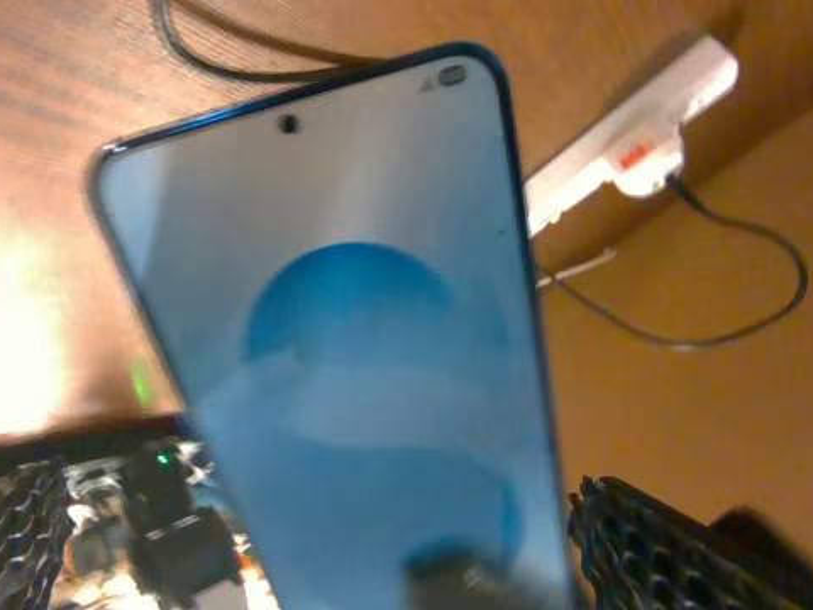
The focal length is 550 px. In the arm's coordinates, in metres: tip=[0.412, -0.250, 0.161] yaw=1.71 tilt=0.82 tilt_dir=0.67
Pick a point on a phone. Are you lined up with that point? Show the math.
Phone: pixel (310, 212)
Going straight down, the gripper lands at: (260, 367)
Error right in the image ≈ 0.019 m
Error up in the image ≈ 0.021 m
Image right, in the arm's axes = (cos(yaw), sin(yaw)) = (cos(1.71), sin(1.71)) = (-0.139, 0.990)
Image up, in the arm's axes = (-sin(yaw), cos(yaw)) = (-0.990, -0.139)
Move = error right · image right + error up · image up = 0.019 · (-0.139, 0.990) + 0.021 · (-0.990, -0.139) = (-0.023, 0.016) m
Target = tip + move = (0.412, -0.250) + (-0.023, 0.016) = (0.389, -0.234) m
Distance to move = √((-0.023)² + 0.016²) = 0.028 m
Lined up (within 0.02 m)? 0.028 ≥ 0.02, so no
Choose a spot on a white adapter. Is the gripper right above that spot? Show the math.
White adapter: pixel (627, 151)
Going straight down, the gripper lands at: (260, 367)
Error right in the image ≈ 0.313 m
Error up in the image ≈ -0.212 m, after correcting for the viewing angle (in raw pixels, the point is above the landing spot)
Image right, in the arm's axes = (cos(yaw), sin(yaw)) = (cos(1.71), sin(1.71)) = (-0.139, 0.990)
Image up, in the arm's axes = (-sin(yaw), cos(yaw)) = (-0.990, -0.139)
Move = error right · image right + error up · image up = 0.313 · (-0.139, 0.990) + (-0.212) · (-0.990, -0.139) = (0.166, 0.339) m
Target = tip + move = (0.412, -0.250) + (0.166, 0.339) = (0.578, 0.089) m
Distance to move = √(0.166² + 0.339²) = 0.377 m
Lined up (within 0.02 m)? 0.377 ≥ 0.02, so no
